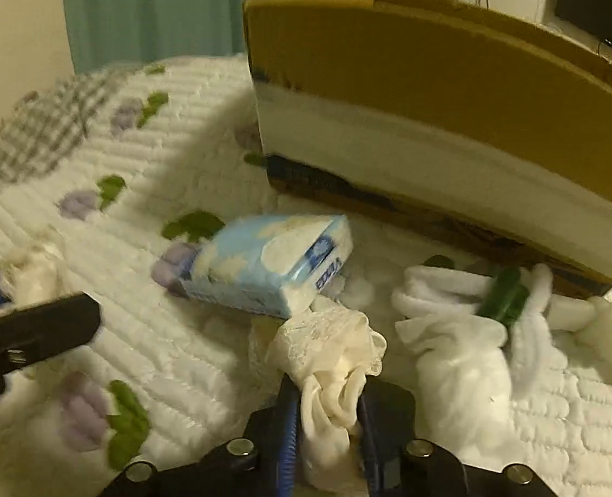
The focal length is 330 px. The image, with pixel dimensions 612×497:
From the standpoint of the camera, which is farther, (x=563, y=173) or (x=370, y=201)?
(x=370, y=201)

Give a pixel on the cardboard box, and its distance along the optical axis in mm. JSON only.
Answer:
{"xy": [465, 113], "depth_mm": 103}

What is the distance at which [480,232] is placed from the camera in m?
0.138

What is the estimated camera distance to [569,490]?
70 millimetres

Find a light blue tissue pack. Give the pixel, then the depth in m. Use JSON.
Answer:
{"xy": [270, 267], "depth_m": 0.118}

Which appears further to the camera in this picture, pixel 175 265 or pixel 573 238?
pixel 175 265

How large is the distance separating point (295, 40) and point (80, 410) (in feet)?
0.604

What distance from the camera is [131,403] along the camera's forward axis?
12.0cm

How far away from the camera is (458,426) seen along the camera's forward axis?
88mm

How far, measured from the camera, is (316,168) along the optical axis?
15.7 cm

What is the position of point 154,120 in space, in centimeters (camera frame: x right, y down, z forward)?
(-12.5, -11.0, 24.2)

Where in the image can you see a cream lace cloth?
(324, 362)

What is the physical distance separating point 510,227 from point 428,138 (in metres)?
0.054

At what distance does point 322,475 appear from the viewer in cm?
8.1

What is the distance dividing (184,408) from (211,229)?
0.322 feet

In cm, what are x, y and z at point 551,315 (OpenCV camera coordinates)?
(10.6, 2.6, 11.4)

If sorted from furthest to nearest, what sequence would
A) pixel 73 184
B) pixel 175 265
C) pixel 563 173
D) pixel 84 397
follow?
1. pixel 73 184
2. pixel 175 265
3. pixel 84 397
4. pixel 563 173

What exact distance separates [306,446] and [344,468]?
1.3cm

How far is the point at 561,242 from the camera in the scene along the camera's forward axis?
11.6cm

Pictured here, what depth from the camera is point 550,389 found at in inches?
4.16
